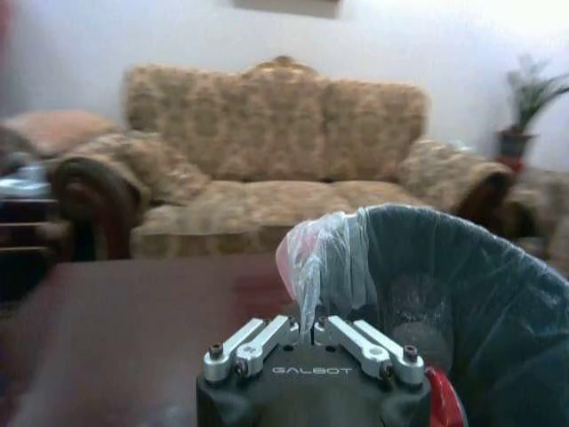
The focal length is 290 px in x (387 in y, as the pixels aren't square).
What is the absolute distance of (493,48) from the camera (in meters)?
2.35

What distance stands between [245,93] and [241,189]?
480 mm

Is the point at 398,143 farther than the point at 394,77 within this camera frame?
No

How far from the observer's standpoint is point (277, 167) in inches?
74.38

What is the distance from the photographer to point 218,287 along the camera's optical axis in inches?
33.35

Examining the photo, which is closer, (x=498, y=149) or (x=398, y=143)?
(x=398, y=143)

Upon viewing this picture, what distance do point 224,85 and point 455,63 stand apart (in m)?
1.86

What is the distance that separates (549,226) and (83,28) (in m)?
2.77

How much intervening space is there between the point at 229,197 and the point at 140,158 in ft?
1.51

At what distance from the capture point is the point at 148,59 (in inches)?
76.01

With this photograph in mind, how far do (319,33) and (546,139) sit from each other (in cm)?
231.2

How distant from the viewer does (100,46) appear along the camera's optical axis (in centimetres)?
187.1

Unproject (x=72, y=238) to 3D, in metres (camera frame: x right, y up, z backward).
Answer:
(-0.977, -0.078, -1.296)

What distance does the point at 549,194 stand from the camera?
1.38 m

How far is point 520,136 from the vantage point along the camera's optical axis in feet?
7.51

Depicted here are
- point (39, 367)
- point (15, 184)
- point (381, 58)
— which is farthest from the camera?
point (381, 58)

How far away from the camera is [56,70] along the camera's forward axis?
186.2cm

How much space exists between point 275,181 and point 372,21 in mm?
1195

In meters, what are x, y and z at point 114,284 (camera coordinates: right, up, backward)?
(-0.505, -0.149, -0.832)

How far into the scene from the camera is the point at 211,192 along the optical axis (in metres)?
1.62

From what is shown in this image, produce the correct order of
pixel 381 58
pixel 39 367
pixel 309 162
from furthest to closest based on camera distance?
pixel 381 58
pixel 309 162
pixel 39 367

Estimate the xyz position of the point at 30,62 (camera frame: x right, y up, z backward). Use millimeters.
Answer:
(-1639, 729, -1827)
